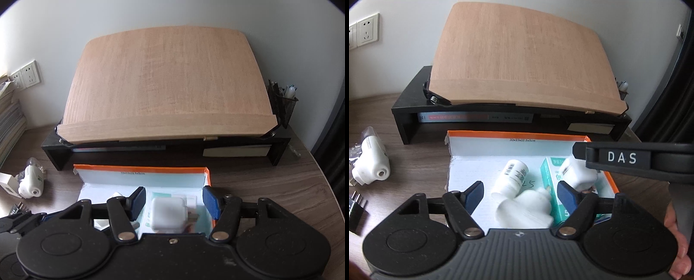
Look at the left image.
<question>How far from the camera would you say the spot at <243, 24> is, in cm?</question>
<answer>27.1 cm</answer>
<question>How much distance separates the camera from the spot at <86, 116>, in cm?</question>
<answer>24.7 cm</answer>
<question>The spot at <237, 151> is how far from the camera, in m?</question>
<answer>0.292 m</answer>
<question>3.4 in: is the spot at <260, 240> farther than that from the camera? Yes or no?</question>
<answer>no</answer>
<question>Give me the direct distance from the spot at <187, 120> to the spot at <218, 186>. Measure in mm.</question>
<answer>124 mm</answer>
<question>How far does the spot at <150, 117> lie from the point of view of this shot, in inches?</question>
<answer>9.0 in</answer>
